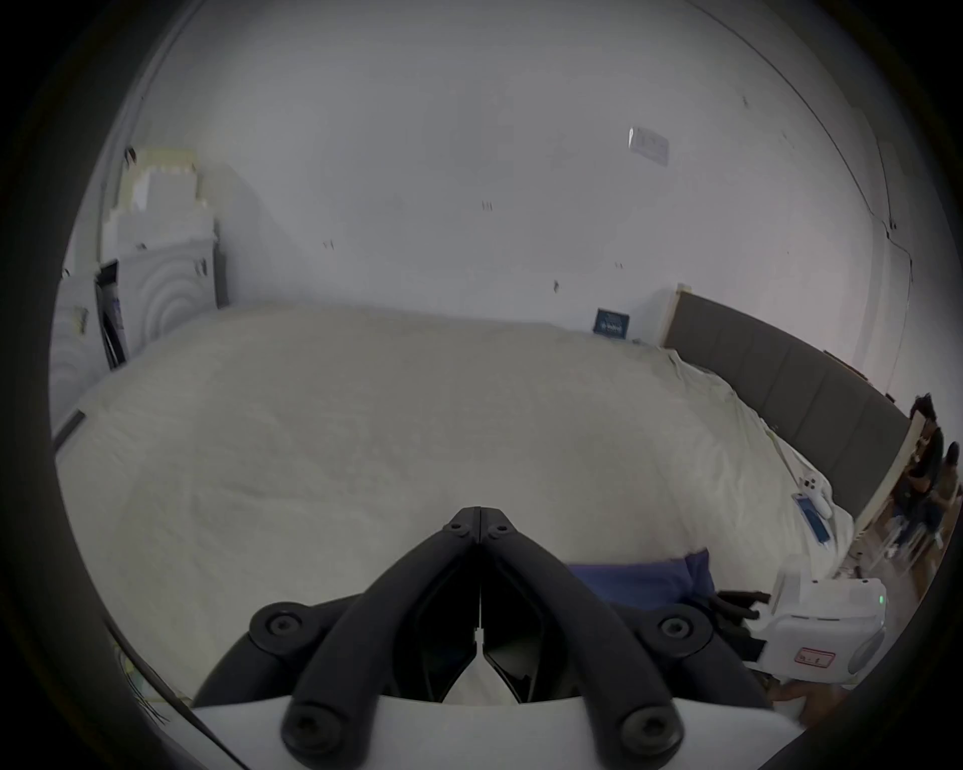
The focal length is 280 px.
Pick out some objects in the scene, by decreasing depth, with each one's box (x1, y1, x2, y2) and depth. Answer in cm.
- dark blue box: [593, 308, 629, 339], 123.0 cm
- blue folded cloth: [570, 549, 716, 610], 20.3 cm

